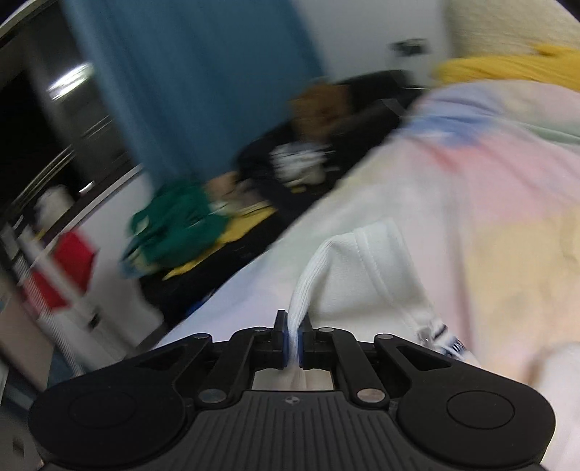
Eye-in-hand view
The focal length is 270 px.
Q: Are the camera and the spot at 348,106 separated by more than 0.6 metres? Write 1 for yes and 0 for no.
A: 1
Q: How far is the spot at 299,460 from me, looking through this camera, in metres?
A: 0.042 metres
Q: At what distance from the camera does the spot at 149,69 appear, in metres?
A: 0.984 metres
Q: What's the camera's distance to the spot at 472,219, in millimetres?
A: 288 millimetres
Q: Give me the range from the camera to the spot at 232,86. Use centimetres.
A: 128.1 centimetres
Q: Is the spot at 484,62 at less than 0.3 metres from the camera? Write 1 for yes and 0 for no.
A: 0
